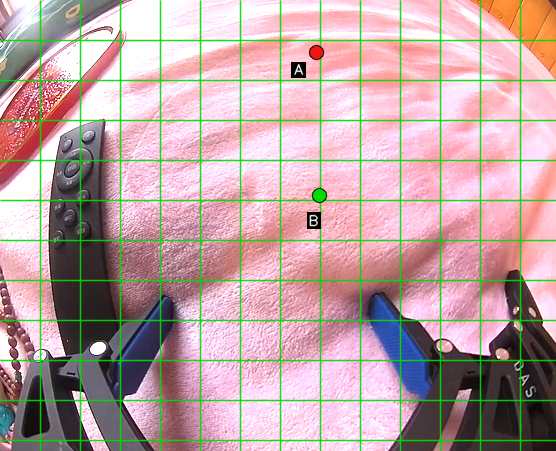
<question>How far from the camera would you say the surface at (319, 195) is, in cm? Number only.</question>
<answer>12.8</answer>
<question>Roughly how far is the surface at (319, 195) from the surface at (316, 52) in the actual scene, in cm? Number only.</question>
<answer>13.2</answer>
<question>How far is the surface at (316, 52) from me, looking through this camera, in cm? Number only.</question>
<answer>16.1</answer>
